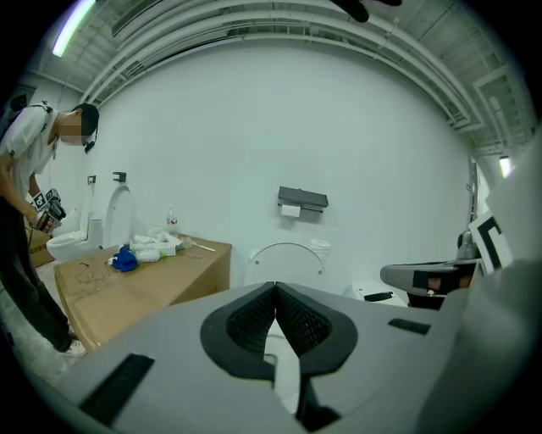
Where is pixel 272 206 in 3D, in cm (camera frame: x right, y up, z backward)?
(-0.3, 7.4, -78.7)

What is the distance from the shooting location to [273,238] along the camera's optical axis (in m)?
0.82

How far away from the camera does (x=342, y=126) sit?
68.5cm

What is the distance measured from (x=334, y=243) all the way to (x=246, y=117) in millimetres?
1025

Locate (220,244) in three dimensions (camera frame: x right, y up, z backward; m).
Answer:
(-0.350, -0.176, -0.813)

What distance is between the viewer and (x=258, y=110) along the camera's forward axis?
27.54 inches

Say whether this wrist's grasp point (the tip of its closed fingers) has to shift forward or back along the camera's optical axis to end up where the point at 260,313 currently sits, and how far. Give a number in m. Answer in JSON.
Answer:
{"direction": "back", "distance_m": 0.027}

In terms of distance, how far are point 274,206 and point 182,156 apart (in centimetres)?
77.6

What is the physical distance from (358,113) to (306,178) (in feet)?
2.17

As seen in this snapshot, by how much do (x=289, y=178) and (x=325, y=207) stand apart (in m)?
0.28

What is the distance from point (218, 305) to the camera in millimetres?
67

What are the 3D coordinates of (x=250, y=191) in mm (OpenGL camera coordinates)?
(-141, 170, -781)

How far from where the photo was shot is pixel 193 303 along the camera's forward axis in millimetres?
66

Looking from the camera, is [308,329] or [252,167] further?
[252,167]

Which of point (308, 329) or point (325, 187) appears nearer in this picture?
point (308, 329)

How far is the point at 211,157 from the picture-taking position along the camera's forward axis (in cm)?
76.2

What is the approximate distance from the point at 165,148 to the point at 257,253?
1084 millimetres

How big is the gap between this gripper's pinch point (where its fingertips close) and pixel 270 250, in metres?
0.43

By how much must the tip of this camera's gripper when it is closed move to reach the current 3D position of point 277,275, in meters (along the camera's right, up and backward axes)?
(0.012, -0.195, -0.415)

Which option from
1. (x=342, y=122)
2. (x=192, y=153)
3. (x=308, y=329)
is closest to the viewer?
(x=308, y=329)

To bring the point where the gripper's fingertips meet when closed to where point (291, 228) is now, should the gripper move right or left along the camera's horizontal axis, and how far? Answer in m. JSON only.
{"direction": "right", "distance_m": 0.112}

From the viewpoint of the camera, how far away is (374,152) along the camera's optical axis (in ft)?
2.28

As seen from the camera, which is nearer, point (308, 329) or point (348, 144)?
point (308, 329)

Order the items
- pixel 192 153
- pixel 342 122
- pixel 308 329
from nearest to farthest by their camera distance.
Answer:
pixel 308 329
pixel 342 122
pixel 192 153

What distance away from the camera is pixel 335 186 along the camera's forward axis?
0.75 meters

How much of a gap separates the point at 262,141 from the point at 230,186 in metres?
0.35

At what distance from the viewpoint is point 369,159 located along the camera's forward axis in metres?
0.70
